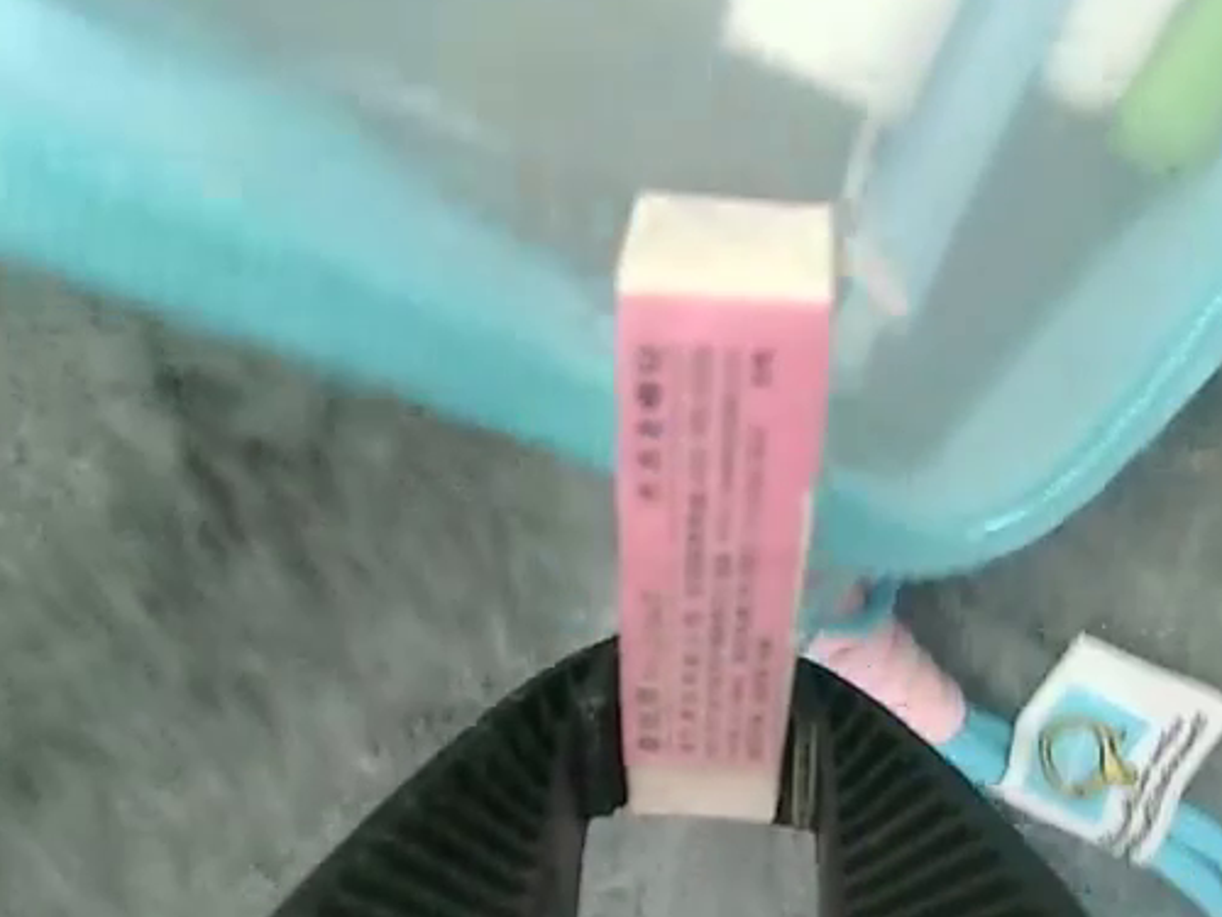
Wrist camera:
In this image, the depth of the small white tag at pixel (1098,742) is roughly 16.7 centimeters.
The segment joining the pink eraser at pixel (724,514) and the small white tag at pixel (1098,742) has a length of 9.8 centimeters.
